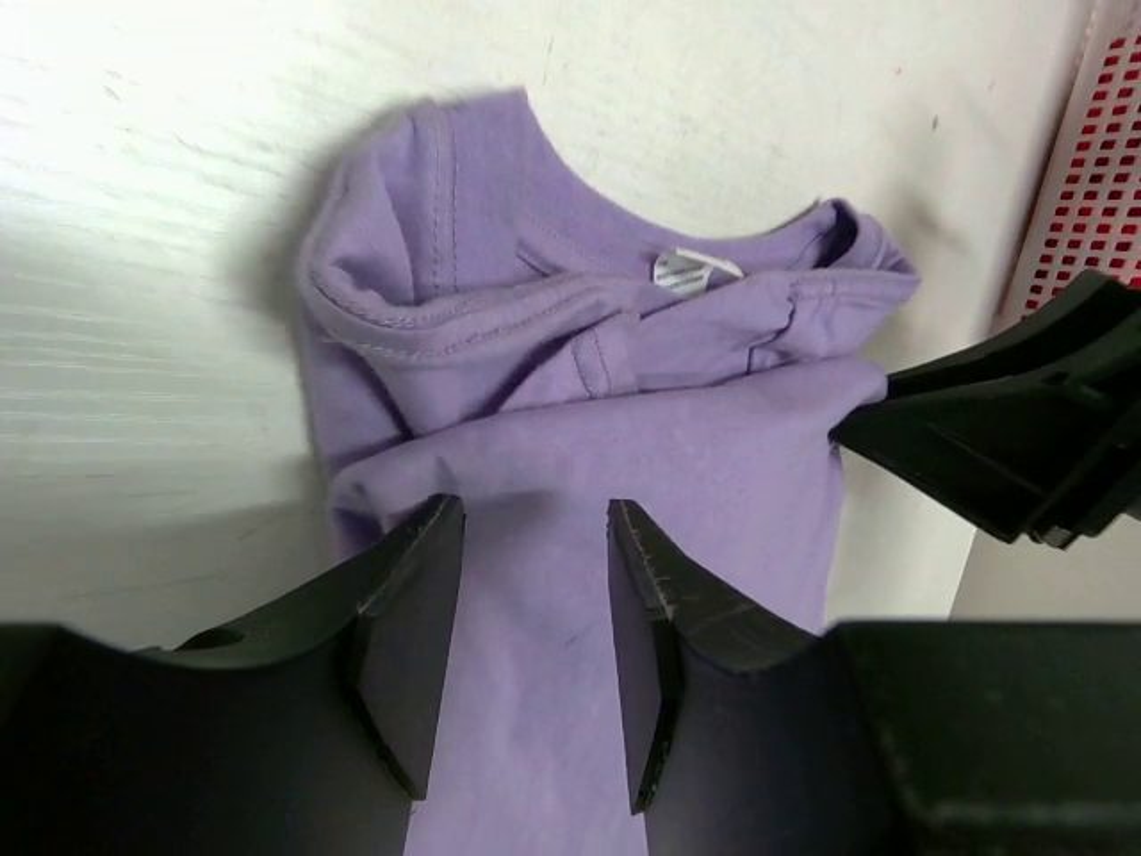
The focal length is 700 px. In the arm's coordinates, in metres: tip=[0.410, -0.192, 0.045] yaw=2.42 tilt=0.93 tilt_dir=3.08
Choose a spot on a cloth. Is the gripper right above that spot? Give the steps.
Cloth: at (501, 361)
Spot straight below the gripper: (475, 487)
Error right in the picture ≈ 0.012 m
Error up in the picture ≈ 0.028 m
Picture right, in the arm's axes = (cos(yaw), sin(yaw)) = (cos(2.42), sin(2.42)) = (-0.751, 0.661)
Picture up, in the arm's axes = (-sin(yaw), cos(yaw)) = (-0.661, -0.751)
Move = error right × picture right + error up × picture up = 0.012 × (-0.751, 0.661) + 0.028 × (-0.661, -0.751) = (-0.028, -0.013) m
Target = tip + move = (0.410, -0.192) + (-0.028, -0.013) = (0.382, -0.205) m
Length of the move = √((-0.028)² + (-0.013)²) = 0.031 m
Lined up (within 0.02 m)? 0.031 ≥ 0.02, so no
